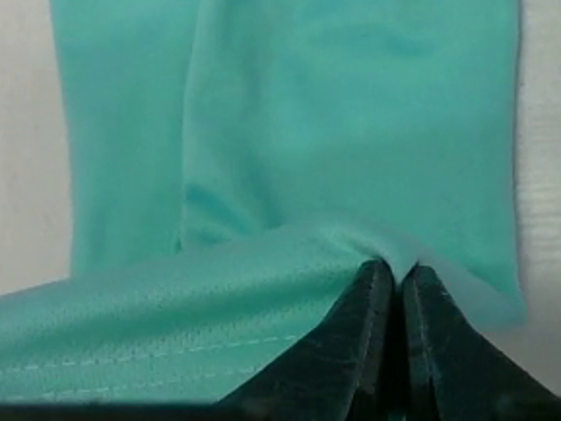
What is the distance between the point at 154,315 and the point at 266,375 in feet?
0.287

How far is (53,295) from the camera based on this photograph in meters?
0.189

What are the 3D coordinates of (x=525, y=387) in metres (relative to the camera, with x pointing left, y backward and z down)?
(-0.027, -0.083, 0.020)

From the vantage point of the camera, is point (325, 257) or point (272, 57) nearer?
point (325, 257)

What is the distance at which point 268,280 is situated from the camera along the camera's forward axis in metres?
0.163

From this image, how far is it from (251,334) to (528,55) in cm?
16.5

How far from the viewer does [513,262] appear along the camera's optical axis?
0.879ft

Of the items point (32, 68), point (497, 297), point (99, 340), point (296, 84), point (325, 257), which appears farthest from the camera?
point (32, 68)

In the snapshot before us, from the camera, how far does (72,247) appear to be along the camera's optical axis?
1.110 ft

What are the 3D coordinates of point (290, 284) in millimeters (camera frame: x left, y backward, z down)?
(-2, -161, 15)

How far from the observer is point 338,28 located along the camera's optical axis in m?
0.300

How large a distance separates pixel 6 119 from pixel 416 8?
18.8 cm

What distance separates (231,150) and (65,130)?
0.261ft

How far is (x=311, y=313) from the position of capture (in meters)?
0.161

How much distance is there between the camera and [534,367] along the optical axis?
0.868ft

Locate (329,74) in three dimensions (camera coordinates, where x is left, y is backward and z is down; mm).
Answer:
(-19, -301, -54)

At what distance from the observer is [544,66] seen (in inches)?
10.60

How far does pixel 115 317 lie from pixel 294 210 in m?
0.132

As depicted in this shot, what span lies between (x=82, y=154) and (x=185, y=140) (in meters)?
0.049

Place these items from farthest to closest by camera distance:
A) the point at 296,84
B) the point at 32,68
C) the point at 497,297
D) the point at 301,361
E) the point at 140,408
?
the point at 32,68 → the point at 296,84 → the point at 497,297 → the point at 301,361 → the point at 140,408

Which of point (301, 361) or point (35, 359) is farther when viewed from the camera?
point (35, 359)

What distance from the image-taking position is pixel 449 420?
0.239 ft

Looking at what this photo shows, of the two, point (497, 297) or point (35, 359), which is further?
point (497, 297)
